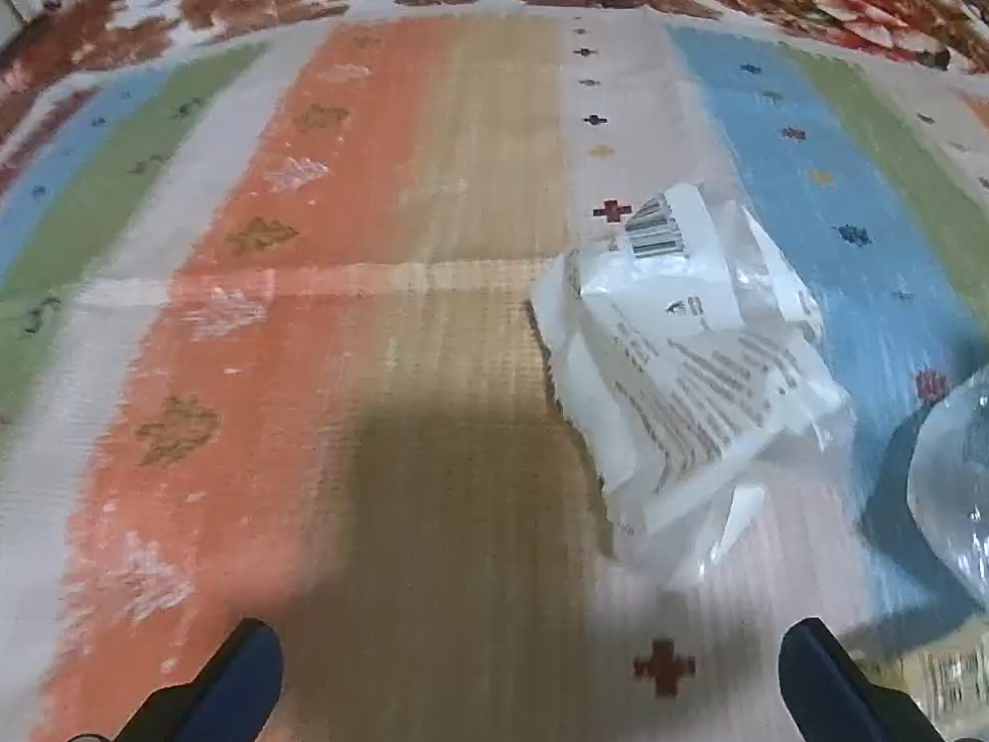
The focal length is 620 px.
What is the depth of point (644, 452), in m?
0.178
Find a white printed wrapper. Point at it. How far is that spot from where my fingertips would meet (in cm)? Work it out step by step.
Where the fingertips would meet: at (528, 619), depth ≈ 13.1 cm
White printed wrapper: at (680, 329), depth ≈ 18.2 cm
Forward = object depth - fingertip depth = 18.2 - 13.1 = 5.1 cm
Right of the fingertips ≈ 4.6 cm
Down from the fingertips ≈ -7.4 cm
Straight-line distance = √(forward² + right² + down²) = √(5.1² + 4.6² + (-7.4)²) = 10.1 cm
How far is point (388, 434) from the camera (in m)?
0.233
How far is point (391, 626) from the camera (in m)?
0.193
